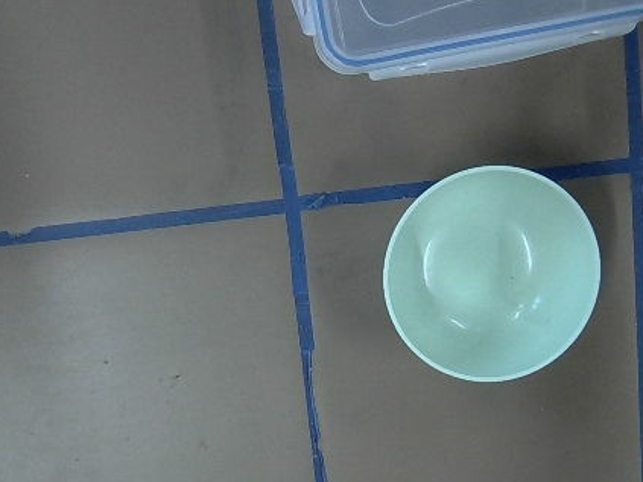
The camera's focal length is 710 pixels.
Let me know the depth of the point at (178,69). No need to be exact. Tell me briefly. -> The distance between the lens and the point at (178,69) is 48 centimetres.
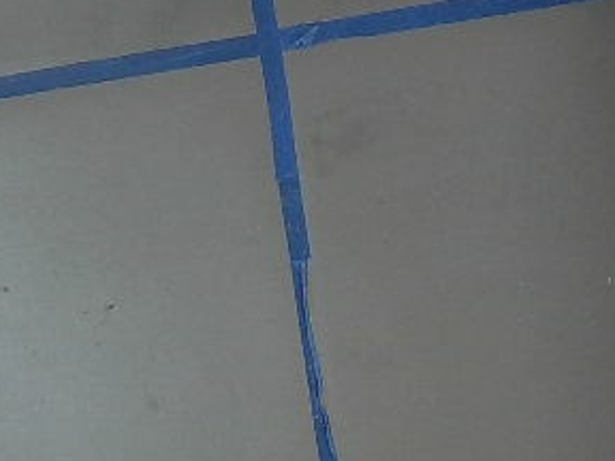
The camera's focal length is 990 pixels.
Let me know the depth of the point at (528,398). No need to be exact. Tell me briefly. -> The distance between the lens and the point at (528,398) is 49 centimetres.
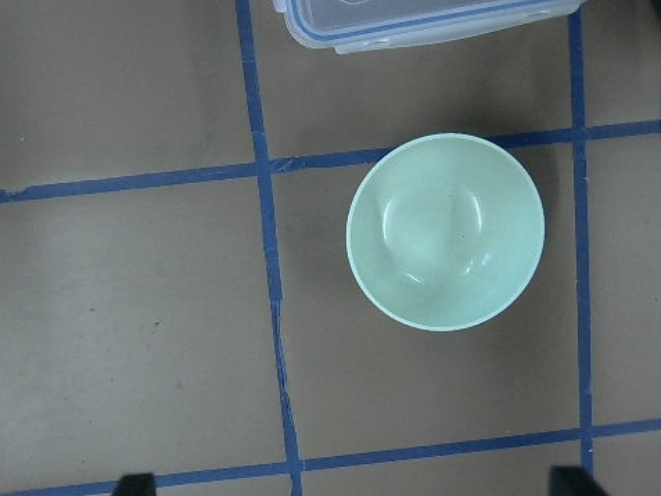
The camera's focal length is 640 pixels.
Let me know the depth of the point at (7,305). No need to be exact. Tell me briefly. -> The distance between the lens and the point at (7,305) is 48 centimetres.
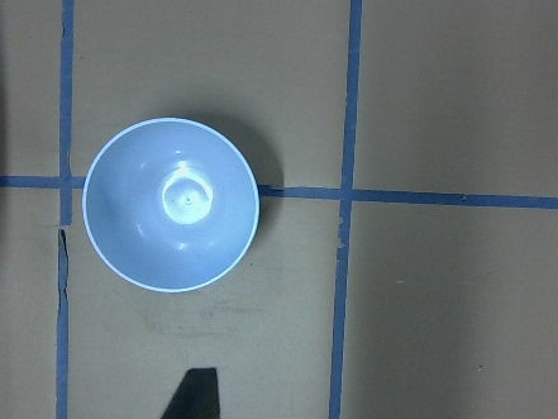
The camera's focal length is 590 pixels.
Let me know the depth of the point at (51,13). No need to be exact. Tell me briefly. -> The distance between the lens and the point at (51,13) is 51 centimetres.
